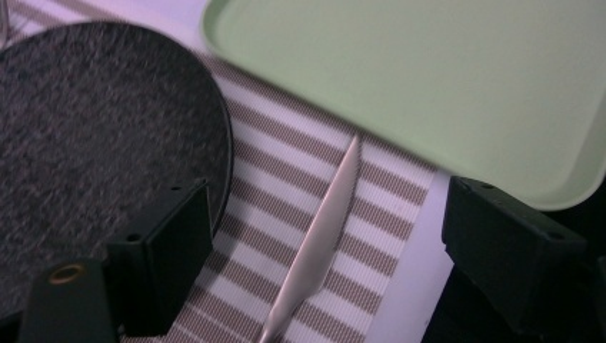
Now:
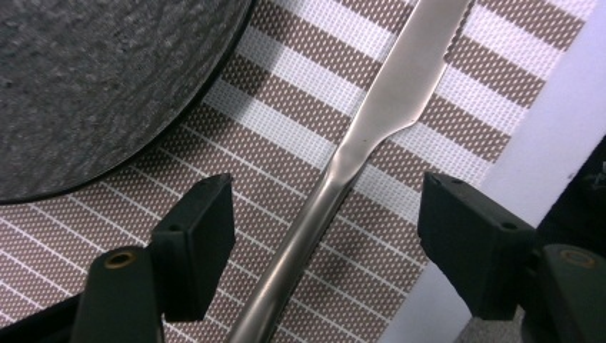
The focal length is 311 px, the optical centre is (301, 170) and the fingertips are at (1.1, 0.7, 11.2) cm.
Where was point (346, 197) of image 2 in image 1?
out of view
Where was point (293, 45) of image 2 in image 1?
[244, 240]
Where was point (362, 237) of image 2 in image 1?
out of view
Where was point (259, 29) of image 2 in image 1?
[223, 231]
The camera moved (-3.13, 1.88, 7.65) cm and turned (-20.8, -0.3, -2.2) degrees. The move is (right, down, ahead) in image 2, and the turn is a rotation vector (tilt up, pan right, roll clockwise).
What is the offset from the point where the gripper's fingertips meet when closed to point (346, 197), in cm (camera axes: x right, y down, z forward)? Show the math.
Match in image 1: out of view, so can't triangulate
Depth ≈ 12.1 cm
Right of the camera = (x − centre x) × depth ÷ focal length = (346 − 301) × 12.1 ÷ 311 = 1.8 cm
Down from the camera = (y − centre y) × depth ÷ focal length = (197 − 170) × 12.1 ÷ 311 = 1.1 cm
From the fingertips = (right, down, depth) − fingertips = (1.8, 1.1, 12.1) − (1.1, 0.7, 11.2) = (0.7, 0.4, 0.9) cm
Between the fingers? maybe
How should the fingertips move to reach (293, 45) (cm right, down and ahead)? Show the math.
Match in image 1: (244, 240)
Lens distortion: small
Corrected for the turn = (244, 240) rotated by (20.8, 0.3, 2.2) degrees = (246, 123)
Disparity in y = 123 − 45 = 78 px
Pixels from centre = 123 − 170 = -47 px
Depth = (focal length × move down − pixels from centre × move ahead) ÷ disparity = (311 × 1.88 − (-47) × 7.65) ÷ 78 = (584.68 − (-359.55)) ÷ 78 = 944.23 ÷ 78 = 12.1 cm
Right of the camera = (x − centre x) × depth ÷ focal length = (293 − 301) × 12.1 ÷ 311 = -0.3 cm
Down from the camera = (y − centre y) × depth ÷ focal length = (45 − 170) × 12.1 ÷ 311 = -4.9 cm
From the fingertips = (right, down, depth) − fingertips = (-0.3, -4.9, 12.1) − (1.1, 0.7, 11.2) = (-1.4, -5.6, 0.9) cm
Between the fingers? no
